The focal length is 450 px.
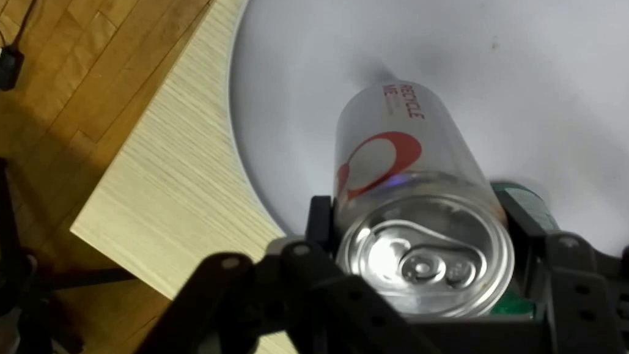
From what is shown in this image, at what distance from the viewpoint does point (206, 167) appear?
0.305m

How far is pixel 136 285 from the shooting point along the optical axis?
1.424m

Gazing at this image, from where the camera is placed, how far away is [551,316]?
0.281 ft

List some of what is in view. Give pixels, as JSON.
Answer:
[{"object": "green can", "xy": [522, 200]}]

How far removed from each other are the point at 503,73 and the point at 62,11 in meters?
1.117

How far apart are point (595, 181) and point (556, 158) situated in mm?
27

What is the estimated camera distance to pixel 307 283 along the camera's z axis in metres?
0.103

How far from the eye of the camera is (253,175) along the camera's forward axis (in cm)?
28.4

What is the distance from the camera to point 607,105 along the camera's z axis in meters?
0.234

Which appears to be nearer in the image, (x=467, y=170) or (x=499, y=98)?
(x=467, y=170)

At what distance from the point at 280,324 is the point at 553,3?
20.4 centimetres

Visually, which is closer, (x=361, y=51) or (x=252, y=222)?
(x=361, y=51)

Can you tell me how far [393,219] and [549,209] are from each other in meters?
0.177

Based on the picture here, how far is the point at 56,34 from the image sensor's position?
1082mm

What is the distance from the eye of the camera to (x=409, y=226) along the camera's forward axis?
0.135m

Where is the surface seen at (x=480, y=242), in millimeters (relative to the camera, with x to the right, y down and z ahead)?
(50, 20, 133)

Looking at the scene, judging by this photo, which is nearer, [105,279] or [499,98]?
[499,98]

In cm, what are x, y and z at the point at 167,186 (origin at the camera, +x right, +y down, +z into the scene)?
(-10.4, 0.6, 31.7)
